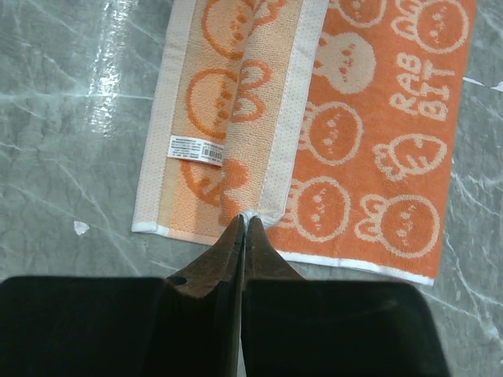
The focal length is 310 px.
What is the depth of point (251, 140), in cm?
17.4
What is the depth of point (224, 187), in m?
0.173
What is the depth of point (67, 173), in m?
0.196
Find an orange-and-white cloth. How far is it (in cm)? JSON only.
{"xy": [327, 98], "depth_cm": 23.7}
